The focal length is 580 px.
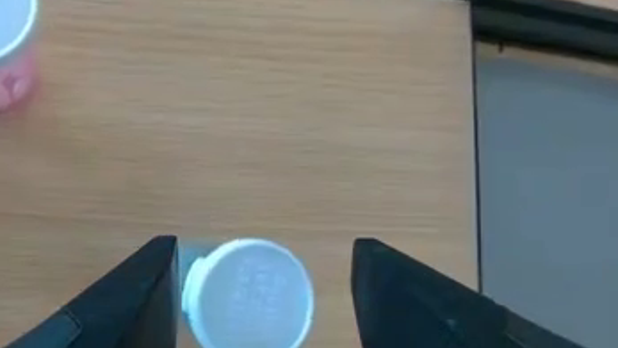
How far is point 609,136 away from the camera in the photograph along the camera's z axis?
0.31 meters

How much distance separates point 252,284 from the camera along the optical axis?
0.387 ft

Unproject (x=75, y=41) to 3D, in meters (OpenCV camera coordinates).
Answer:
(-0.070, -0.040, 0.164)

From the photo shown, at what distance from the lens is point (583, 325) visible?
295 mm

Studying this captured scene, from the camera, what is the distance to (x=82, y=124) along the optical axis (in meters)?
0.16

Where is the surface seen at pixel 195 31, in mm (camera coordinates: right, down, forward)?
(-36, -45, 180)

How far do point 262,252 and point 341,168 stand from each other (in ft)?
0.27

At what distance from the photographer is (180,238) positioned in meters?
0.17

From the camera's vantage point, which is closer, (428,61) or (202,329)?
(202,329)

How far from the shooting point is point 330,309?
0.629 feet

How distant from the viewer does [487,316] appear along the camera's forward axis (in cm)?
7.8

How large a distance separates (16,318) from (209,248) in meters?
0.06

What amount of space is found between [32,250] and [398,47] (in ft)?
0.46

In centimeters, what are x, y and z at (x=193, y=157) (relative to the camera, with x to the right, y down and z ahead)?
(-3.6, -0.5, 17.7)

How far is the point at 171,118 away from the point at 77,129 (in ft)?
0.10

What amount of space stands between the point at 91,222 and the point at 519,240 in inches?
7.90

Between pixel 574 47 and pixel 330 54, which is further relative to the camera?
pixel 574 47

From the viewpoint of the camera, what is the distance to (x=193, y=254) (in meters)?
0.17

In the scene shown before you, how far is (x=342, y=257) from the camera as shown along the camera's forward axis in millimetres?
195

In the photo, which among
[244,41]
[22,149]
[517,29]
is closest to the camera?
[22,149]

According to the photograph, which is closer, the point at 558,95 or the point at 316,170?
the point at 316,170

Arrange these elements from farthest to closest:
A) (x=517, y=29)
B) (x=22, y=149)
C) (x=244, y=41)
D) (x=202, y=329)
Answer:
(x=517, y=29) > (x=244, y=41) > (x=22, y=149) > (x=202, y=329)

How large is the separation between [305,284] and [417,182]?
9.6 cm
